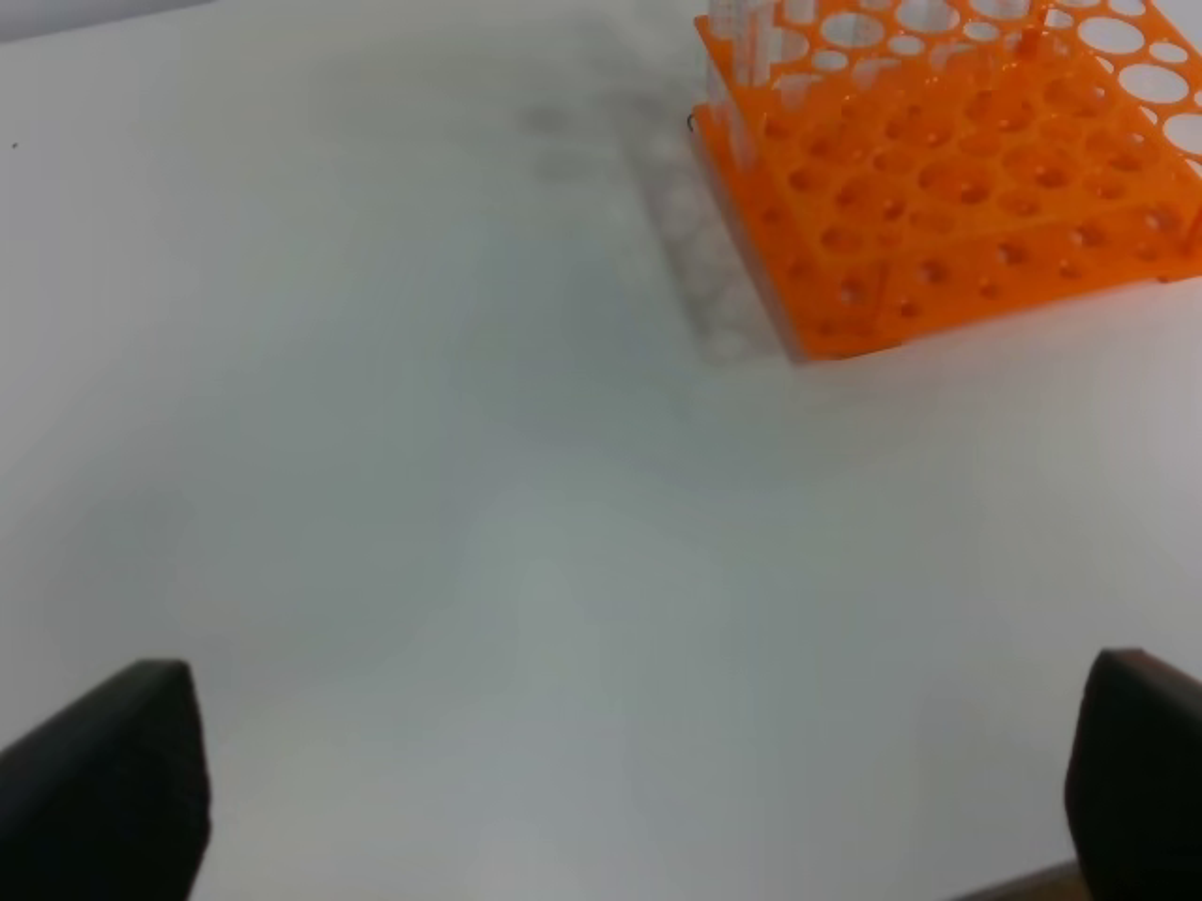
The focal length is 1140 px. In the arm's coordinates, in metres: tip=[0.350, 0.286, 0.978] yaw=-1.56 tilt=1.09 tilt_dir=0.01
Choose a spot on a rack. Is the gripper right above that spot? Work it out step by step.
Rack: at (940, 169)
Where the gripper would land: below the picture
Error right in the picture ≈ 0.119 m
Error up in the picture ≈ 0.296 m
Picture right, in the arm's axes = (cos(yaw), sin(yaw)) = (cos(-1.56), sin(-1.56)) = (0.011, -1.000)
Picture up, in the arm's axes = (-sin(yaw), cos(yaw)) = (1.000, 0.011)
Move = error right * picture right + error up * picture up = 0.119 * (0.011, -1.000) + 0.296 * (1.000, 0.011) = (0.297, -0.116) m
New position = tip + move = (0.350, 0.286) + (0.297, -0.116) = (0.647, 0.170) m
Distance to move = sqrt(0.297^2 + (-0.116)^2) = 0.319 m
Lined up (within 0.02 m)? 0.319 >= 0.02, so no
